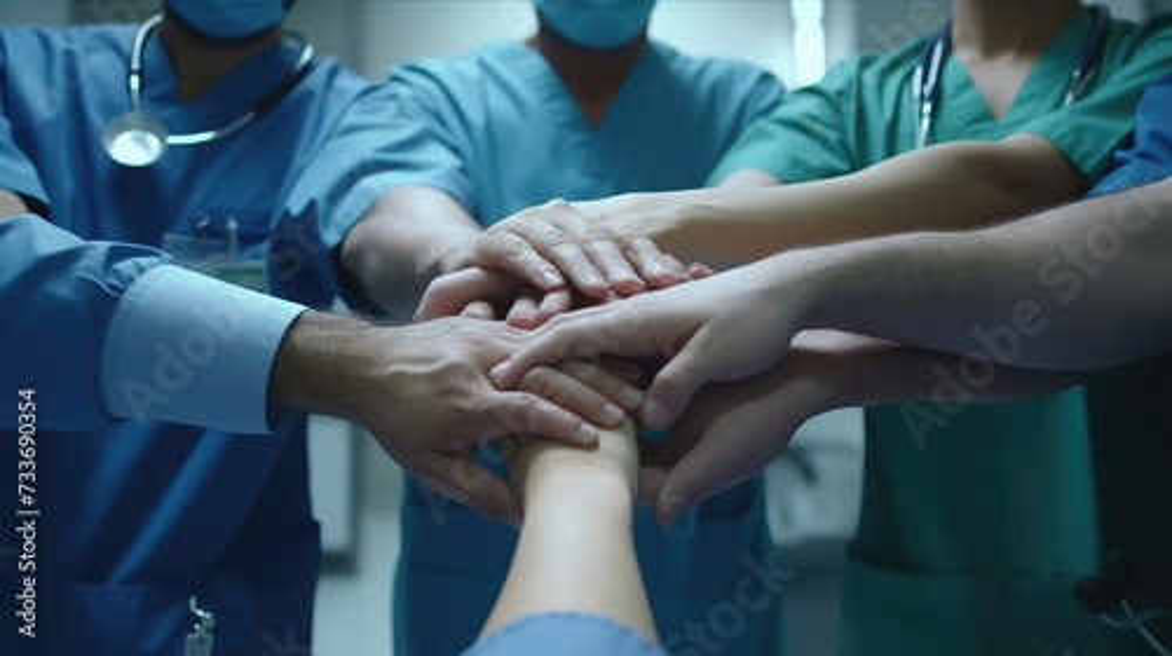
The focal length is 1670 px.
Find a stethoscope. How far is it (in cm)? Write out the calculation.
Pixel: (155, 137)
Edges: (101, 137), (308, 71)
Apparent size = sqrt((308 - 101)**2 + (137 - 71)**2) = 217 px
Actual size ~ 18.3 cm
Depth = focal length * actual size / apparent size = 1670 * 18.3 / 217 = 140.8 cm
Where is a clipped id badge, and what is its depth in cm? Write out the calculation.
Pixel: (216, 256)
Edges: (165, 235), (268, 279)
Apparent size = sqrt((268 - 165)**2 + (279 - 235)**2) = 112 px
Actual size ~ 9.5 cm
Depth = focal length * actual size / apparent size = 1670 * 9.5 / 112 = 141.7 cm
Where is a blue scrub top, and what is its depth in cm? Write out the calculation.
Pixel: (549, 132)
Edges: (409, 146), (779, 99)
Apparent size = sqrt((779 - 409)**2 + (146 - 99)**2) = 373 px
Actual size ~ 34.7 cm
Depth = focal length * actual size / apparent size = 1670 * 34.7 / 373 = 155.4 cm
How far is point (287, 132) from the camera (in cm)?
147.0
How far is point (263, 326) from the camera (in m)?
1.217
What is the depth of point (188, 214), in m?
1.426
